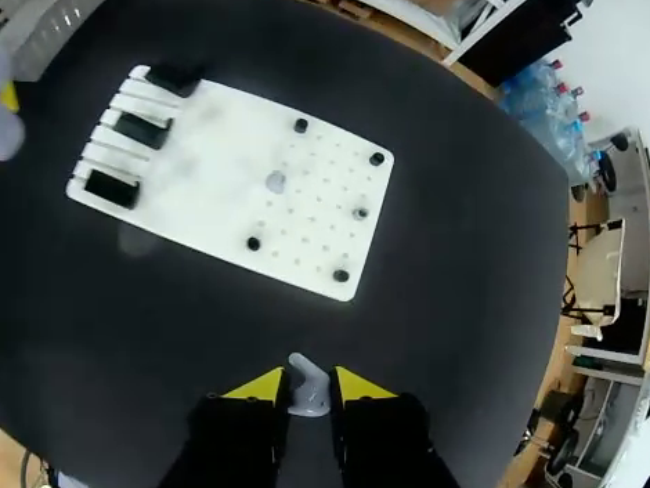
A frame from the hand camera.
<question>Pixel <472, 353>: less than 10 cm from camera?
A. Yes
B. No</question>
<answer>B</answer>
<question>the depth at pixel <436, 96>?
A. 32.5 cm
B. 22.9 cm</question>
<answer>A</answer>
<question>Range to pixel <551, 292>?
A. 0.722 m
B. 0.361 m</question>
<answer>B</answer>
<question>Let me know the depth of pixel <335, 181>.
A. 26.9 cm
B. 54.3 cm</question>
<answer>A</answer>
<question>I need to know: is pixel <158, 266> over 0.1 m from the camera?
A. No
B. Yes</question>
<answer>B</answer>
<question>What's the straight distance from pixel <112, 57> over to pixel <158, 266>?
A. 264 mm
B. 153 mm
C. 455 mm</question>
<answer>A</answer>
